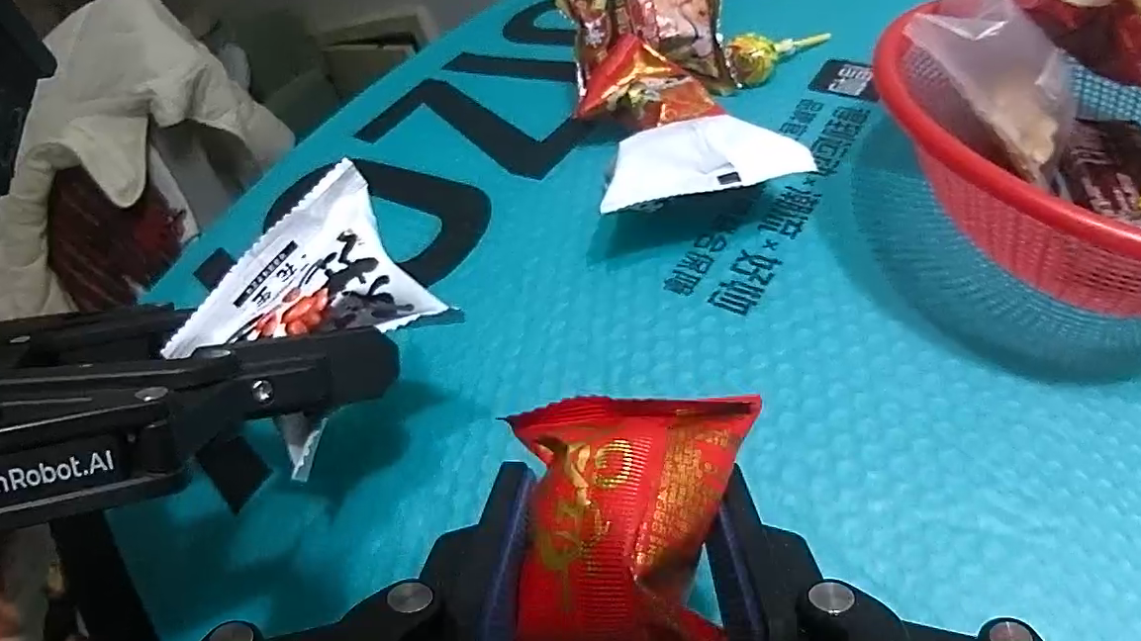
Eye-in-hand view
If pixel size alone were used to judge real size, would that method overestimate or underestimate the red packet seen at (624, 501) relative to the white packet seen at (713, 152)?
overestimate
Rotate this image 180 degrees: would the red packet seen at (624, 501) then appear lower than the white packet seen at (713, 152)?
no
